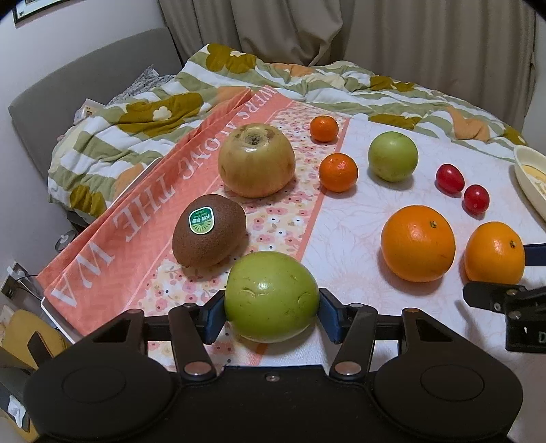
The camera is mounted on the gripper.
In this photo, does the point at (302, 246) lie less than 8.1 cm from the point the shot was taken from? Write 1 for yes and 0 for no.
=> 0
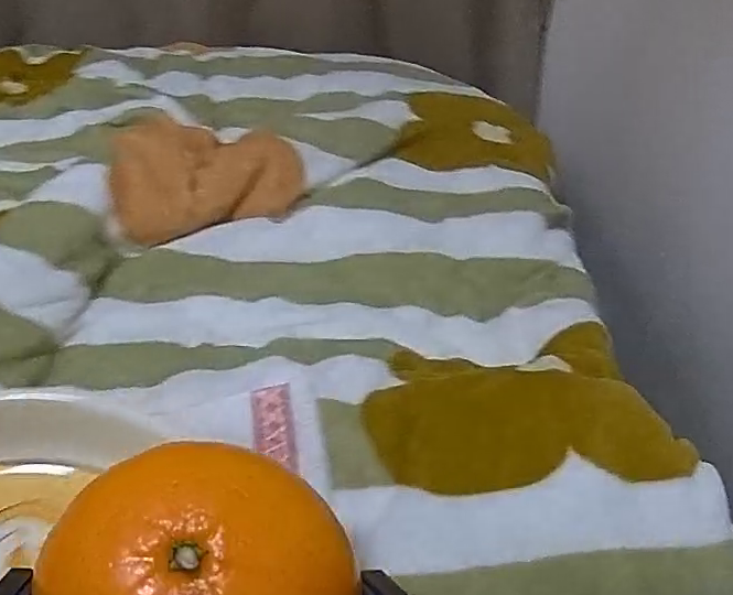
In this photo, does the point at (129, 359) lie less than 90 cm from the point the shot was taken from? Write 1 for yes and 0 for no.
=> 1
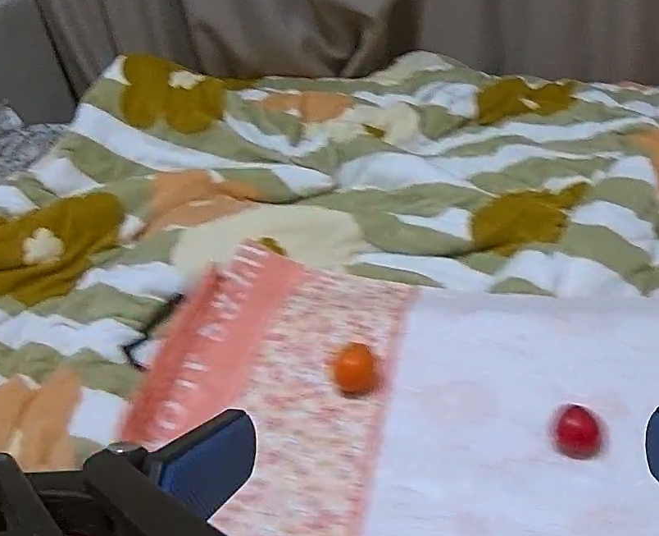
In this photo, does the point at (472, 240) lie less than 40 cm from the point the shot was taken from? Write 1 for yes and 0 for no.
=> 0
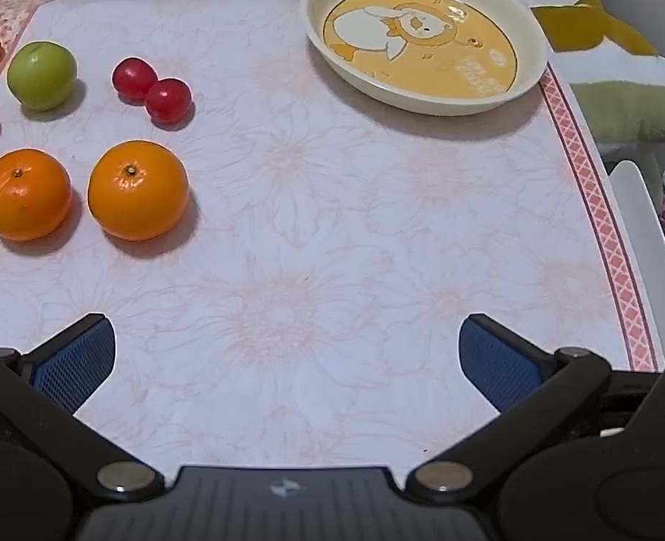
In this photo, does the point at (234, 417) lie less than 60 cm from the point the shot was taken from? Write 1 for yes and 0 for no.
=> 1
